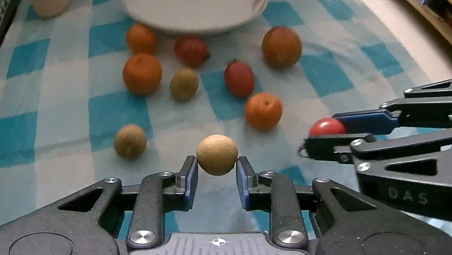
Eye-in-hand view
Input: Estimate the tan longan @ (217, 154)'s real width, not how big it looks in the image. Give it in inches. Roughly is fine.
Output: Maybe 1 in.
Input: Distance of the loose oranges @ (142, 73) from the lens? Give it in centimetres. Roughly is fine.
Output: 20 cm from the camera.
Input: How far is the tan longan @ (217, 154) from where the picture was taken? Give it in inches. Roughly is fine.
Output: Somewhere near 5 in.
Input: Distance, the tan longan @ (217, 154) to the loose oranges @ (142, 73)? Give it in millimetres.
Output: Somewhere around 100 mm.
